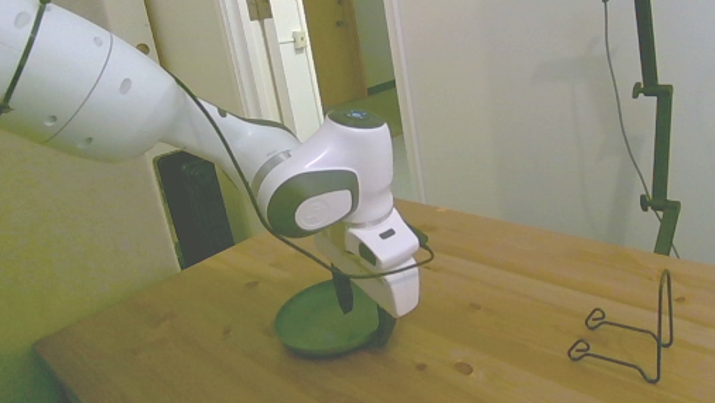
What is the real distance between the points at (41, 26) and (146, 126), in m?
0.11
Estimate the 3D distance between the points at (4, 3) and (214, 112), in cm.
25.1
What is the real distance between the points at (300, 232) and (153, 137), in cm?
19.7
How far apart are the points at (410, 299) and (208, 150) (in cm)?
30.9
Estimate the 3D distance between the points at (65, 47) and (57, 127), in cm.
6.4
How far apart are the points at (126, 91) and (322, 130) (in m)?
0.23
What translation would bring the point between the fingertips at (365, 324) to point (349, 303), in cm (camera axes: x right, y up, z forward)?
-2.6, 2.5, 2.0
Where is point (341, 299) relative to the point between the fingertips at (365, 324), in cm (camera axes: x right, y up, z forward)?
-3.8, 3.5, 1.0
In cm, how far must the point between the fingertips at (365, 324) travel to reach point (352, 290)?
5.3
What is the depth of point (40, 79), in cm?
41.5
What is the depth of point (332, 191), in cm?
62.3
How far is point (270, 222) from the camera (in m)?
0.62
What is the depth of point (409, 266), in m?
0.70
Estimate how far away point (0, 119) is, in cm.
42.1
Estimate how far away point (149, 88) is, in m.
0.47
